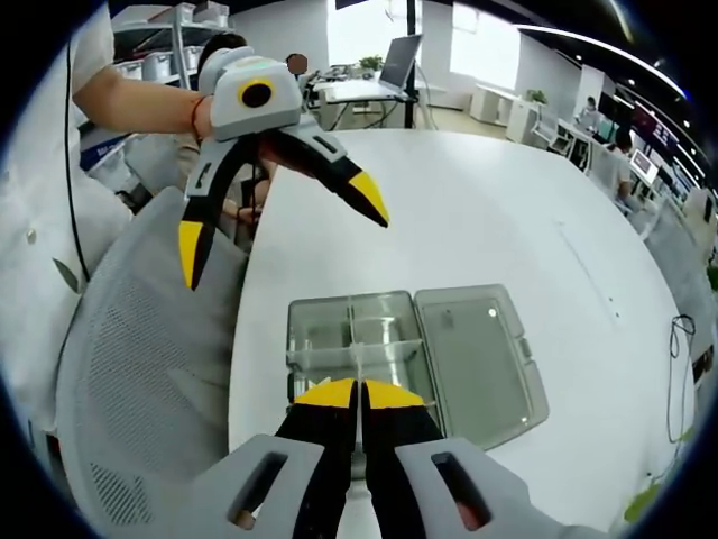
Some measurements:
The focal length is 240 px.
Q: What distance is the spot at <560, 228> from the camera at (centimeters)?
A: Looking through the camera, the spot at <560, 228> is about 35.5 cm away.
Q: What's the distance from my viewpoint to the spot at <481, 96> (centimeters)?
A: The range from the camera to the spot at <481, 96> is 290.6 cm.
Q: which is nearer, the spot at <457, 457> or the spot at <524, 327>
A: Comparing the spot at <457, 457> and the spot at <524, 327>, the smaller distance from the camera belongs to the spot at <457, 457>.
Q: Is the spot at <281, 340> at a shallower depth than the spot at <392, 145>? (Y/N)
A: Y
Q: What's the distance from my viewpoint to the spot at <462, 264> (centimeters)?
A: The spot at <462, 264> sits 30.0 cm from the camera.
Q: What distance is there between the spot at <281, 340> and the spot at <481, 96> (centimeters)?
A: A string stretched from the spot at <281, 340> to the spot at <481, 96> would measure 478.0 cm.
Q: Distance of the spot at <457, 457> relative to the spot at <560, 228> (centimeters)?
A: The distance of the spot at <560, 228> from the spot at <457, 457> is about 51.7 cm.
